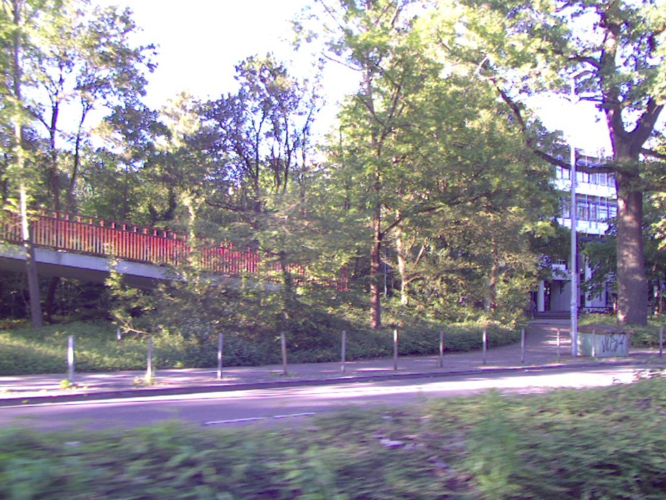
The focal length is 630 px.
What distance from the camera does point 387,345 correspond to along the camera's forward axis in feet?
63.6

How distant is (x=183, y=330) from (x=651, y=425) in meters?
12.0

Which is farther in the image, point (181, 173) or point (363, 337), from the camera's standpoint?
point (181, 173)

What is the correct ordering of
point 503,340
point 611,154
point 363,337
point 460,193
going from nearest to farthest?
point 363,337, point 460,193, point 503,340, point 611,154

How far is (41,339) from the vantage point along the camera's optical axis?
1636cm

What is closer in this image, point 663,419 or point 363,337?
point 663,419

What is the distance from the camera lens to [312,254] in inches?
702

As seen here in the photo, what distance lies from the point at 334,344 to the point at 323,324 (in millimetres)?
3162

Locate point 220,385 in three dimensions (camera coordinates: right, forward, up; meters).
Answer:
(-2.21, 12.07, -2.55)

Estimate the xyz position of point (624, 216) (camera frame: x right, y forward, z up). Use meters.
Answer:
(11.85, 27.98, 1.24)

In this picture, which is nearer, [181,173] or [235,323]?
[235,323]

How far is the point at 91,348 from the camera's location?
559 inches

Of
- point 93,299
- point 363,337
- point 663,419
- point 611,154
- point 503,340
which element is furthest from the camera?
point 93,299

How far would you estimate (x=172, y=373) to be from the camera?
12.9 m

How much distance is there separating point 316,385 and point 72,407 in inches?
190

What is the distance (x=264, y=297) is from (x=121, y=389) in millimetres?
8031

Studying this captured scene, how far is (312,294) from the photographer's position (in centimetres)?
1869

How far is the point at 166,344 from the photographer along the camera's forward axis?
15763mm

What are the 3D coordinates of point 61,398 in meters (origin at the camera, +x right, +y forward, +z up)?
(-4.61, 10.13, -2.40)

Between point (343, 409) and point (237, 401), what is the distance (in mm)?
1849

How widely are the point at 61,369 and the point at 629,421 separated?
461 inches

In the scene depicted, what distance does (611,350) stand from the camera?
21.1m

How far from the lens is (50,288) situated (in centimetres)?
2382
